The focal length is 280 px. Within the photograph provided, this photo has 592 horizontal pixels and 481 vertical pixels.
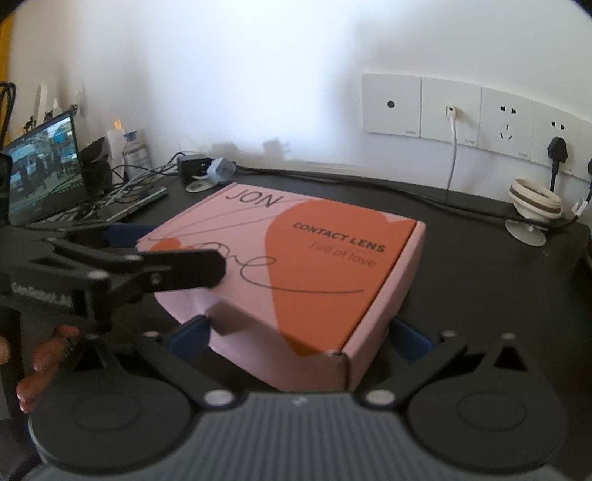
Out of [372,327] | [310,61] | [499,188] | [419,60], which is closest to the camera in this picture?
[372,327]

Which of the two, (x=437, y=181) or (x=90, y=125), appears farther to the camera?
(x=90, y=125)

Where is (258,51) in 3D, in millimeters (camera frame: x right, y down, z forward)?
(-68, -334, 367)

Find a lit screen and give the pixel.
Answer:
(41, 167)

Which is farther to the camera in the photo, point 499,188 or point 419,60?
point 499,188

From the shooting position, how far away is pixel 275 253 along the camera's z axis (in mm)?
135

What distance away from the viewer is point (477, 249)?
0.760 feet

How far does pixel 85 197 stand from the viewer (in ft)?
1.655

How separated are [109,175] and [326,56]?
1.969 ft

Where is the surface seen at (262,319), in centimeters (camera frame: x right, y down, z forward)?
(-1.4, 2.6, 10.1)

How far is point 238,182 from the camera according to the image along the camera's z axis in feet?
1.383

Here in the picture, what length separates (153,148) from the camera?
1.957 feet

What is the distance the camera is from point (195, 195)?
0.402m

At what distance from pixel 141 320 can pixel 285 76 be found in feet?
1.309

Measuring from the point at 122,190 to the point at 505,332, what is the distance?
570mm

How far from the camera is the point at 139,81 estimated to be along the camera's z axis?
0.497 meters

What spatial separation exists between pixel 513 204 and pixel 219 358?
0.404 m

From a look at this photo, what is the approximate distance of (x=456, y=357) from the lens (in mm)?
71
